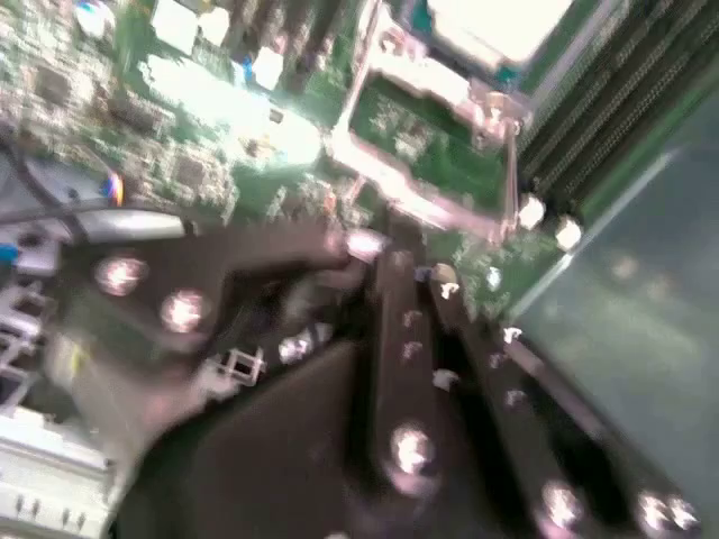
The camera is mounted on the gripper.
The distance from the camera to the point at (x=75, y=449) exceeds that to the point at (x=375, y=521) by 110 millimeters.
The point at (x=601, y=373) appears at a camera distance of 240 millimeters.
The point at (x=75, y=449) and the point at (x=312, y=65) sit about 174 millimeters from each other.
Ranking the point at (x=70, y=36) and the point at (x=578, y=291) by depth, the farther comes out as the point at (x=578, y=291).
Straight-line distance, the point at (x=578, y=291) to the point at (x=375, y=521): 181 millimeters.
